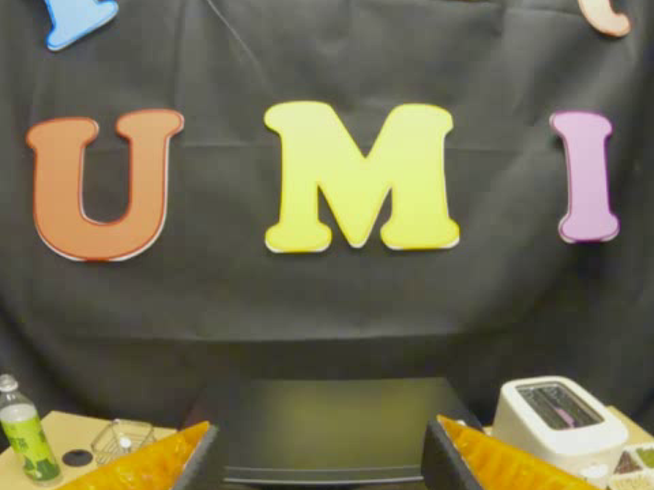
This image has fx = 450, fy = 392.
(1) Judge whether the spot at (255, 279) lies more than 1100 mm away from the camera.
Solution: No.
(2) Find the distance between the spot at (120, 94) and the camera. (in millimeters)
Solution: About 747 mm.
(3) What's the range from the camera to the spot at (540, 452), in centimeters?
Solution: About 40.8 cm.
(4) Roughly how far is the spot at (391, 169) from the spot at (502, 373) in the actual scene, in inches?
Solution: About 19.7 in.
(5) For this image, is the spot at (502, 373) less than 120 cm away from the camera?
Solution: Yes.
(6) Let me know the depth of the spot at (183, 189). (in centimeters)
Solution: About 75.3 cm.
